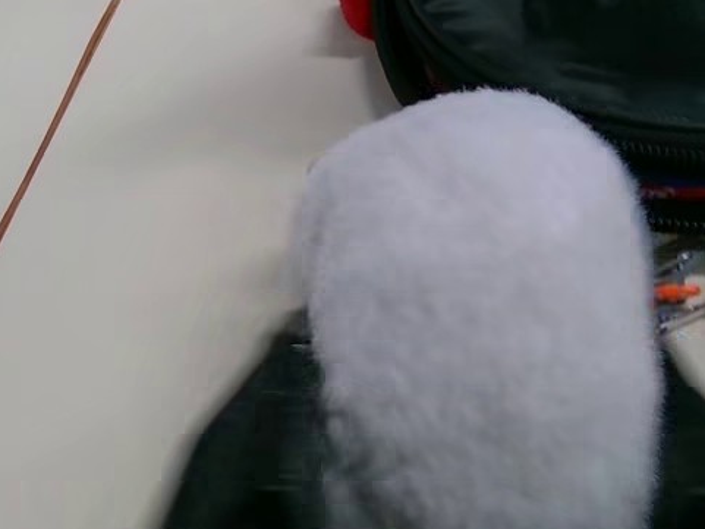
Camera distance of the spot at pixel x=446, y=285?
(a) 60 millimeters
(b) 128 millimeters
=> a
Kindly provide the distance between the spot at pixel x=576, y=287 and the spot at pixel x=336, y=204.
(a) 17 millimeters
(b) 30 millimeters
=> b
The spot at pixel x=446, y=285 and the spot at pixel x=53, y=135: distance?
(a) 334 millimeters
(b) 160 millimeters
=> b
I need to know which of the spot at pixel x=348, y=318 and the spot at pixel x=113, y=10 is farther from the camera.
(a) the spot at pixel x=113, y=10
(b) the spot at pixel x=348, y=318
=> a
